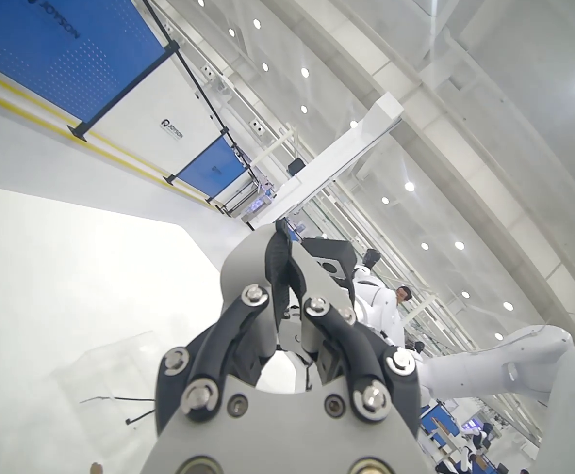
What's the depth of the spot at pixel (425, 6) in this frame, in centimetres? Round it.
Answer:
290 cm
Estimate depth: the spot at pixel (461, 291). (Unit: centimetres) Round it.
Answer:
545 cm
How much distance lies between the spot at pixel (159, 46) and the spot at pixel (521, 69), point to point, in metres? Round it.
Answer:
3.89 m
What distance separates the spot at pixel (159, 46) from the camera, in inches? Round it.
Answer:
72 in
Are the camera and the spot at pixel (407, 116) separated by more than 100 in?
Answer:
yes
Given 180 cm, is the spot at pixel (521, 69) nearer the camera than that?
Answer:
no
